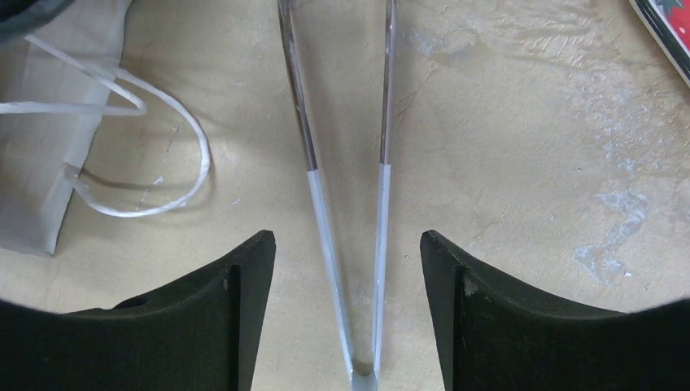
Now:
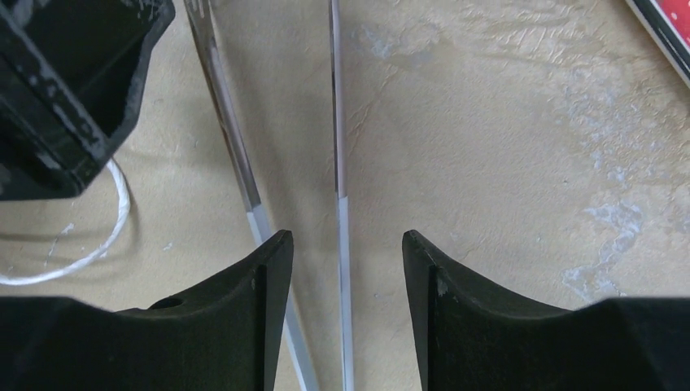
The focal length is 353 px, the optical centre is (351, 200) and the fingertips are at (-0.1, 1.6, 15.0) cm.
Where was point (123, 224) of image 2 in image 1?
[203, 178]
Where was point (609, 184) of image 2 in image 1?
[619, 174]
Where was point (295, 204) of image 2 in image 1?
[345, 172]
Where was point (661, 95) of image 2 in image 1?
[669, 98]
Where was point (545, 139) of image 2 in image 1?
[563, 131]
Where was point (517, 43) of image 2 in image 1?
[542, 48]
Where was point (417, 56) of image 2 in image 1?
[456, 55]
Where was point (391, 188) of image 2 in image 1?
[426, 164]
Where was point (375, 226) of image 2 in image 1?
[410, 196]
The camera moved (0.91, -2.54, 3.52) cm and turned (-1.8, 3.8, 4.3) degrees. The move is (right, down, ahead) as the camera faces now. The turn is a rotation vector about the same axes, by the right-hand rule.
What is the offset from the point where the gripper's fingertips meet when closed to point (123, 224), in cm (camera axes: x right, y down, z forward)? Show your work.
Same point in image 1: (203, 178)
Lens distortion: small
With the camera's turn undone = (203, 178) rotated by (1.8, -3.8, -4.3) degrees = (173, 178)
Disparity in x = 173 − 123 = 50 px
Pixels from centre = 173 − 351 = -178 px
Depth = (focal length × move right − pixels from centre × move ahead) / disparity = (353 × 0.91 − (-178) × 3.52) / 50 = (321.23 − (-626.56)) / 50 = 947.79 / 50 = 19.0 cm
Right of the camera ≈ -12.5 cm
Down from the camera ≈ 1.3 cm
From the fingertips = (right, down, depth) − fingertips = (-12.5, 1.3, 19.0) − (-0.1, 1.6, 15.0) = (-12.4, -0.3, 4.0) cm
Between the fingers? no
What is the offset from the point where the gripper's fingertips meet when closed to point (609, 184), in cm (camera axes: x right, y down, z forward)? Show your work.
Same point in image 1: (619, 174)
Lens distortion: small
With the camera's turn undone = (619, 174) rotated by (1.8, -3.8, -4.3) degrees = (582, 146)
Disparity in y = 146 − 184 = -38 px
Pixels from centre = 146 − 200 = -54 px
Depth = (focal length × move down − pixels from centre × move ahead) / disparity = (353 × (-2.54) − (-54) × 3.52) / (-38) = (-896.62 − (-190.08)) / (-38) = -706.54 / (-38) = 18.6 cm
Right of the camera ≈ 13.8 cm
Down from the camera ≈ -0.8 cm
From the fingertips = (right, down, depth) − fingertips = (13.8, -0.8, 18.6) − (-0.1, 1.6, 15.0) = (13.9, -2.4, 3.6) cm
Between the fingers? no
